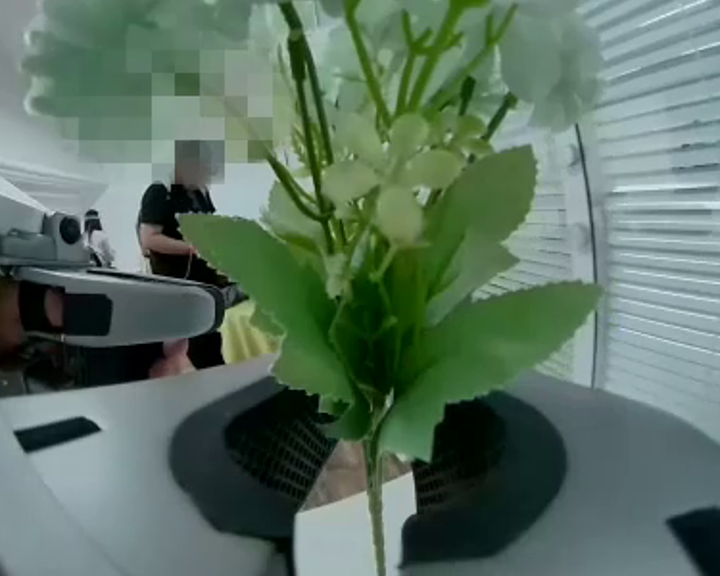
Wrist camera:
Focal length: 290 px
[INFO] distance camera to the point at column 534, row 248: 0.422 m
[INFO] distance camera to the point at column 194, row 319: 0.148 m
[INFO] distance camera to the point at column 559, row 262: 0.378 m
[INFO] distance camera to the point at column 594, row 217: 0.307 m
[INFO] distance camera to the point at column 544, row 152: 0.324 m
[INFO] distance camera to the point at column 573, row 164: 0.291 m
